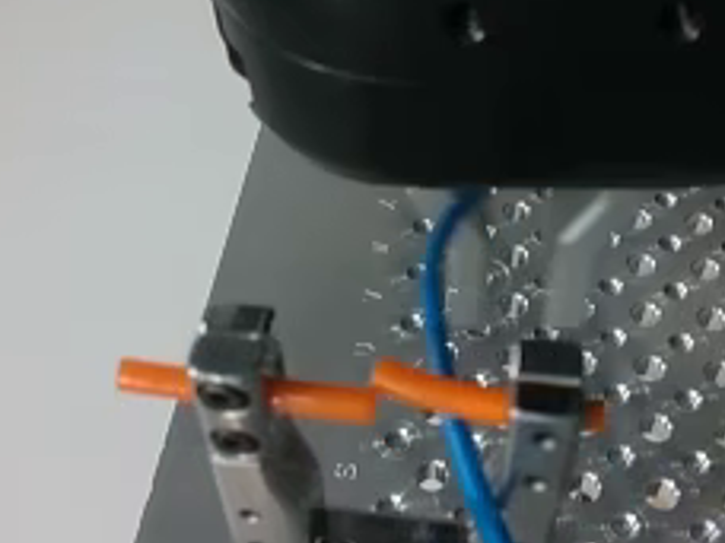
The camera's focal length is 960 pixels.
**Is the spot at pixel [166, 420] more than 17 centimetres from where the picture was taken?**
Yes.

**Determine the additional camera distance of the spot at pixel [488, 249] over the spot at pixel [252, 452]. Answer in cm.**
22.0 centimetres.

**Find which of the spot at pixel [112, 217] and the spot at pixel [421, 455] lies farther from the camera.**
The spot at pixel [112, 217].

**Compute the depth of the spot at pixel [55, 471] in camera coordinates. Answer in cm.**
26.5 centimetres.

